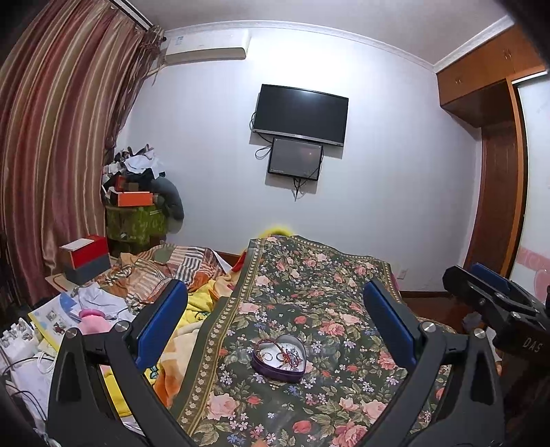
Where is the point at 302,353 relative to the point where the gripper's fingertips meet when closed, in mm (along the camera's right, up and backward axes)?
(49, -208, -203)

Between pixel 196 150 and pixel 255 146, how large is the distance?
1.681 feet

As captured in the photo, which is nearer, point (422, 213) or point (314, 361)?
point (314, 361)

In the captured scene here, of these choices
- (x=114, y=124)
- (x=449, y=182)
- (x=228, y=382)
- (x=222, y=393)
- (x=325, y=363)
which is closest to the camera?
(x=222, y=393)

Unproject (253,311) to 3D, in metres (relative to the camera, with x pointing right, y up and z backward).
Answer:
(-0.053, -0.213, -0.469)

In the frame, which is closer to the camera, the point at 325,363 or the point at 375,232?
the point at 325,363

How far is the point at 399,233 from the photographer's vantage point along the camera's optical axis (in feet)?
5.572

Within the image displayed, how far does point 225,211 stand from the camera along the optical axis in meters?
1.733

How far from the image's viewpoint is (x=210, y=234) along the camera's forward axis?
5.822 feet

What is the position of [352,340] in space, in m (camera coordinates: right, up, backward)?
(0.166, -0.260, -0.387)

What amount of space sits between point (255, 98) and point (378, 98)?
1089mm

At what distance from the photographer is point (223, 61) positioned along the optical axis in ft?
4.908

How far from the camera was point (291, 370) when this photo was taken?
0.938ft

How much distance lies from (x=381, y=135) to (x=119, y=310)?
2046 mm

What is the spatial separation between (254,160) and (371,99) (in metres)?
1.174

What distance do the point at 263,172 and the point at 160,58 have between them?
1.731 m

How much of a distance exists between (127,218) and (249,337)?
4.654 ft

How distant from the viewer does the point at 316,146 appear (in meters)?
1.532

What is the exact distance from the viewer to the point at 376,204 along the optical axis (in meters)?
1.662

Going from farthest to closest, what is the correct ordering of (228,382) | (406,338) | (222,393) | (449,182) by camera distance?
(449,182) → (228,382) → (222,393) → (406,338)

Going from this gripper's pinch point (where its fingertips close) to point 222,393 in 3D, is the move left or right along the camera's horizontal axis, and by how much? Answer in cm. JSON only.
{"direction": "left", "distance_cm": 8.8}

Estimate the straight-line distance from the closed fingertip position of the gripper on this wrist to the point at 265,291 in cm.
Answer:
59.8

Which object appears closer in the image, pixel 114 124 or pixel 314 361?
pixel 314 361

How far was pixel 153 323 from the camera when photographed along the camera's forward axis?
0.239 feet

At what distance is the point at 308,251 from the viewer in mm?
1010

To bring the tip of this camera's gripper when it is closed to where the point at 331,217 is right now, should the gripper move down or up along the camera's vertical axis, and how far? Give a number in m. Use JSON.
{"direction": "up", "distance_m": 0.073}

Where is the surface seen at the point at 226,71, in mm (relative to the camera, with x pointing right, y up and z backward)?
(-444, 1353, -1515)
